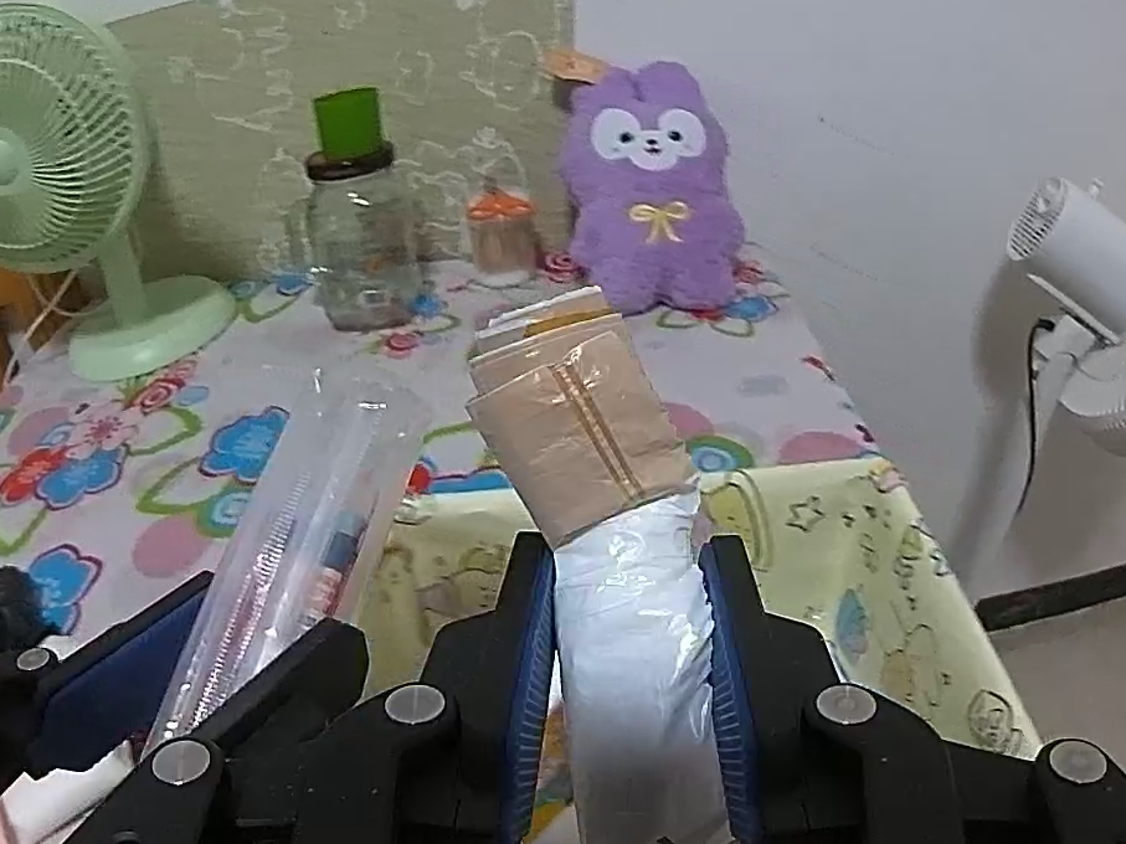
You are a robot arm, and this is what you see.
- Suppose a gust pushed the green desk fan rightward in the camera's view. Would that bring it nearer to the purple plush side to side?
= yes
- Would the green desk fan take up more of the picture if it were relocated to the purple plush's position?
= no
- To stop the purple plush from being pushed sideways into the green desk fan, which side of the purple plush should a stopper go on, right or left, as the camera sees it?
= left
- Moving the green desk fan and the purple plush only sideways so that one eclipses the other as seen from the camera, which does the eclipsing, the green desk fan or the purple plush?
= the green desk fan
